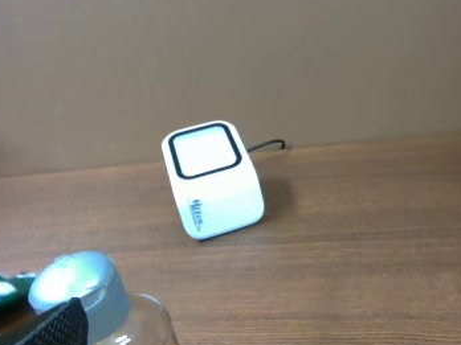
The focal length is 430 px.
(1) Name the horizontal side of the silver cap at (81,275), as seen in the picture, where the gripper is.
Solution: right
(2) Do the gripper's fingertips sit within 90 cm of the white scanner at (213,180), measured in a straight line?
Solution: yes
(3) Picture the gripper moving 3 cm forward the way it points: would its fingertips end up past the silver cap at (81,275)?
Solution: no
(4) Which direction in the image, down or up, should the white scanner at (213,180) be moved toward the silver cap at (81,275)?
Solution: down
